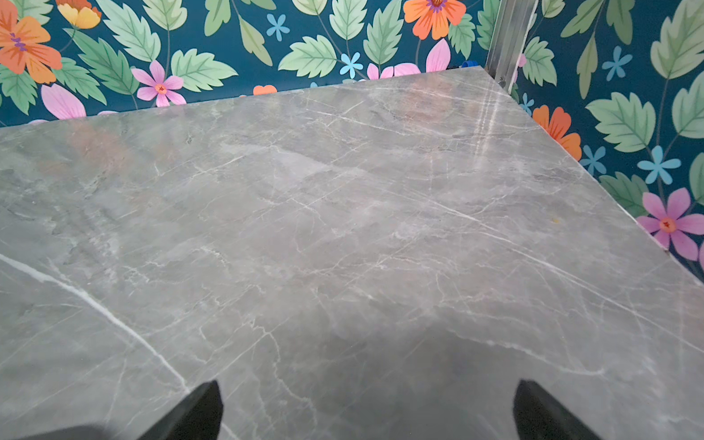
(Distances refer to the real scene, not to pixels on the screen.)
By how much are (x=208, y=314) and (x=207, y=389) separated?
0.124 m

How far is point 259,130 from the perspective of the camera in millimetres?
342

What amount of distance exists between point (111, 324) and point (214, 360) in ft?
0.257

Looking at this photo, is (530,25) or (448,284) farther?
(530,25)

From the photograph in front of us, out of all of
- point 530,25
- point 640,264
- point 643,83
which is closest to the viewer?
point 640,264

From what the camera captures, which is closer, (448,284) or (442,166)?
(448,284)

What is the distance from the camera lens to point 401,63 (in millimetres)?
435

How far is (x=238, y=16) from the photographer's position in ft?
1.228

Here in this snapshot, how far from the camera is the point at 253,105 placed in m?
0.379

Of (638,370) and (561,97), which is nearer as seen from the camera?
(638,370)

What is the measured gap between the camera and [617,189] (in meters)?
0.306

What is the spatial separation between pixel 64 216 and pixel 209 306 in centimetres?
17.7

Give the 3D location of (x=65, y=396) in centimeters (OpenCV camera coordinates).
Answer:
(-16.0, 9.3, 17.6)

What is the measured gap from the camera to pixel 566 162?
271 millimetres

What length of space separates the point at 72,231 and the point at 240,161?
0.145m

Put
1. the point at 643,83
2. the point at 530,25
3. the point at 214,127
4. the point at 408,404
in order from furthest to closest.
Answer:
the point at 530,25, the point at 214,127, the point at 643,83, the point at 408,404

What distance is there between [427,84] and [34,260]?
417 millimetres

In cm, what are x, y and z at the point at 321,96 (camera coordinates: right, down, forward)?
(-3.6, -14.5, 38.2)

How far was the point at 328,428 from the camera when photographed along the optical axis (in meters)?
0.153

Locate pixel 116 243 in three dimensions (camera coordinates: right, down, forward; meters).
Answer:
(-0.186, 0.017, 0.248)

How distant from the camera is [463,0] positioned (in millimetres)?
393

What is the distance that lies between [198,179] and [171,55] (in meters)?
0.202

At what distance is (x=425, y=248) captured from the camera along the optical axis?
22.2 cm
